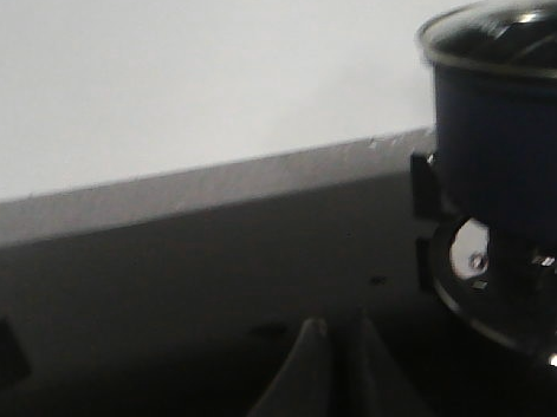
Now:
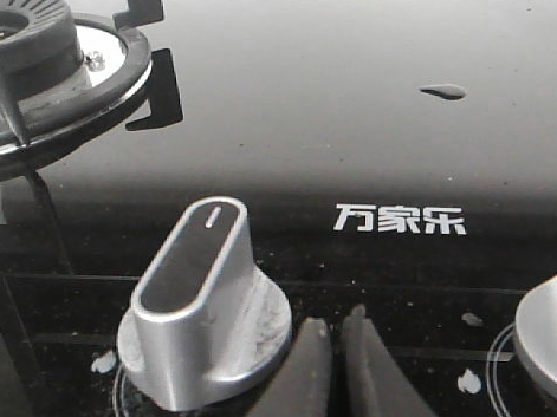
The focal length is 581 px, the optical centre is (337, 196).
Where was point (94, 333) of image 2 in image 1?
out of view
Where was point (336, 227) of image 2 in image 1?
out of view
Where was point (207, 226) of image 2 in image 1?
out of view
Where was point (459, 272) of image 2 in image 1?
out of view
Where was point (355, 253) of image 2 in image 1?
out of view
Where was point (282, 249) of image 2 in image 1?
out of view
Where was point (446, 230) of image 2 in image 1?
out of view
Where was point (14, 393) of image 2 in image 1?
out of view
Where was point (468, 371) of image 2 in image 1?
out of view
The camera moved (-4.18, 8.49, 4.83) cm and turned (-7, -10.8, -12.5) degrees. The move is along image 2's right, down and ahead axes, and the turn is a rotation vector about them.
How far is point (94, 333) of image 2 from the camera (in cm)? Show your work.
In image 1: out of view, so can't triangulate
Depth ≈ 17.0 cm
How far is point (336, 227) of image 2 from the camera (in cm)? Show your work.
In image 1: out of view, so can't triangulate
Depth ≈ 21.1 cm
